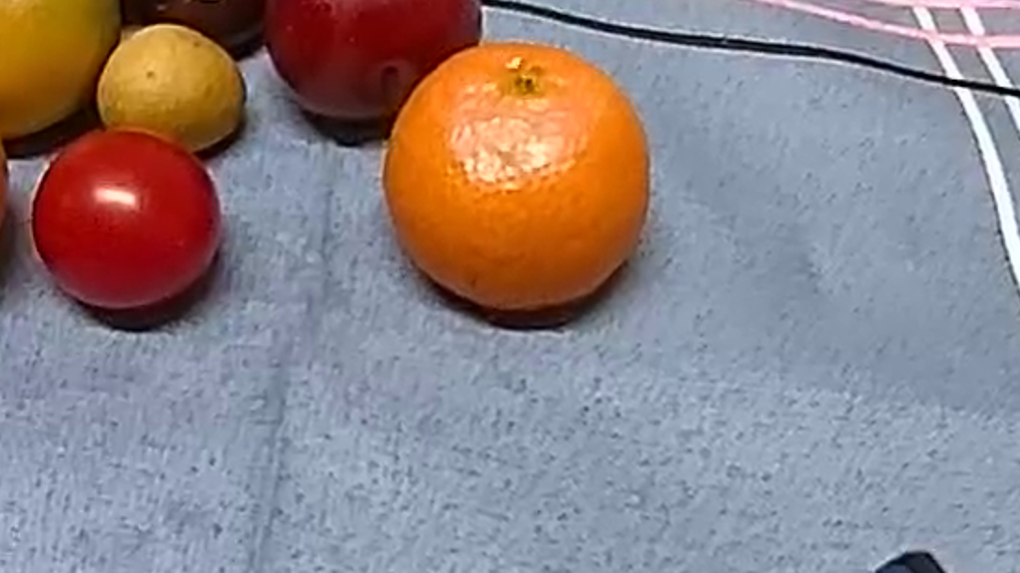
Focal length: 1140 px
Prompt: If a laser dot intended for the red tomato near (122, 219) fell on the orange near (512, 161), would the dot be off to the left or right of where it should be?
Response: Right.

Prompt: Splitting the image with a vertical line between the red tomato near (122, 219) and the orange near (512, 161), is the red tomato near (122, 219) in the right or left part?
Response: Left.

